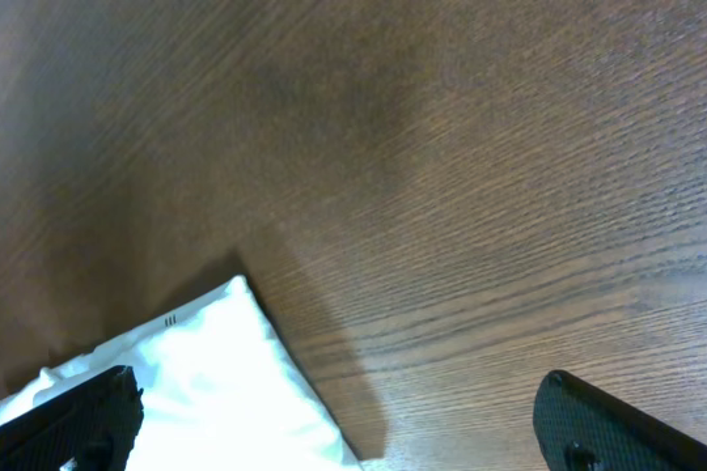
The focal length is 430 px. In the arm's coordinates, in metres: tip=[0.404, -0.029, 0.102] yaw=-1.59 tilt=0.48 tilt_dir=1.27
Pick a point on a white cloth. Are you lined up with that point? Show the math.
White cloth: pixel (235, 412)
Going straight down, the gripper lands at: (450, 246)
Error right in the image ≈ -0.128 m
Error up in the image ≈ -0.135 m
Image right, in the arm's axes = (cos(yaw), sin(yaw)) = (cos(-1.59), sin(-1.59)) = (-0.019, -1.000)
Image up, in the arm's axes = (-sin(yaw), cos(yaw)) = (1.000, -0.019)
Move = error right × image right + error up × image up = -0.128 × (-0.019, -1.000) + (-0.135) × (1.000, -0.019) = (-0.133, 0.131) m
Goal = tip + move = (0.404, -0.029) + (-0.133, 0.131) = (0.271, 0.102) m
Length of the move = √((-0.133)² + 0.131²) = 0.187 m
Lined up (within 0.02 m)? 0.187 ≥ 0.02, so no
